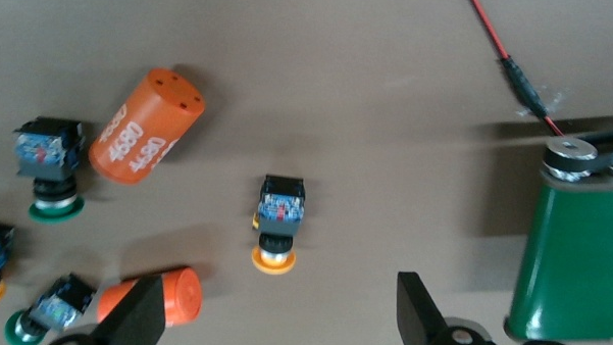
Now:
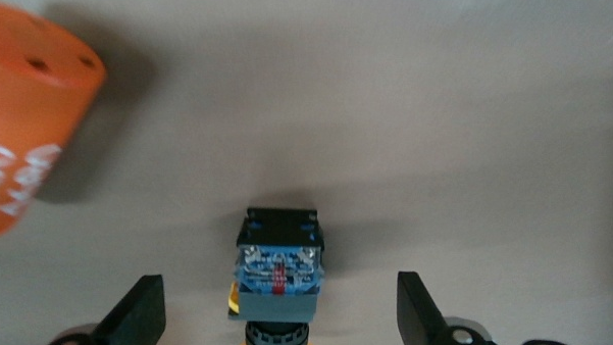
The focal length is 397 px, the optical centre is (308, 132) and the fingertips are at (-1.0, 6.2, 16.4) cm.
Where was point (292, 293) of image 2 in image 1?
[286, 220]
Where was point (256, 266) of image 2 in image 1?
[270, 204]
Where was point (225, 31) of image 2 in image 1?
[266, 84]
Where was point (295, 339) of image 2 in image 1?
[285, 243]
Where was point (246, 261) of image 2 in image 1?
[265, 201]
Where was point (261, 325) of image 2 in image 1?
[269, 234]
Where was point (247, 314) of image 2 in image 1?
[262, 229]
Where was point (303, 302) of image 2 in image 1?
[292, 226]
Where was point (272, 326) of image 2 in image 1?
[274, 235]
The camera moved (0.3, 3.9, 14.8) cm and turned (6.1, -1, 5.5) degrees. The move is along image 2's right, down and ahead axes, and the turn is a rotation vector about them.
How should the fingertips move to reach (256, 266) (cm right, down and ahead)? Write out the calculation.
In image 1: (270, 204)
Lens distortion: small
With the camera's turn undone = (270, 204) rotated by (-6.1, 1, -5.5) degrees = (285, 252)
Shift in x = 285 - 256 = 29 px
Pixels from centre = 285 - 308 = -23 px
Depth = (focal length * move right - pixels from centre * move ahead) / shift = (397 * 0.3 - (-23) * 14.8) / 29 = (119.1 - (-340.4)) / 29 = 459.5 / 29 = 15.8 cm
Right of the camera = (x - centre x) * depth / focal length = (256 - 308) * 15.8 / 397 = -2.1 cm
Down from the camera = (y - centre y) * depth / focal length = (266 - 132) * 15.8 / 397 = 5.3 cm
Offset = (right, down, depth) - fingertips = (-2.1, 5.3, 15.8) - (-1.0, 6.2, 16.4) = (-1.1, -0.9, -0.6) cm
Between the fingers? yes
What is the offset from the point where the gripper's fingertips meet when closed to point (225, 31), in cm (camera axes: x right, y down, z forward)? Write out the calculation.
In image 1: (266, 84)
Lens distortion: small
With the camera's turn undone = (266, 84) rotated by (-6.1, 1, -5.5) degrees = (271, 130)
Shift in y = 130 - 31 = 99 px
Pixels from centre = 130 - 132 = -2 px
Depth = (focal length * move down - pixels from centre * move ahead) / shift = (397 * 3.9 - (-2) * 14.8) / 99 = (1548.3 - (-29.6)) / 99 = 1577.9 / 99 = 15.9 cm
Right of the camera = (x - centre x) * depth / focal length = (225 - 308) * 15.9 / 397 = -3.3 cm
Down from the camera = (y - centre y) * depth / focal length = (31 - 132) * 15.9 / 397 = -4.0 cm
Offset = (right, down, depth) - fingertips = (-3.3, -4.0, 15.9) - (-1.0, 6.2, 16.4) = (-2.3, -10.2, -0.5) cm
Between the fingers? no
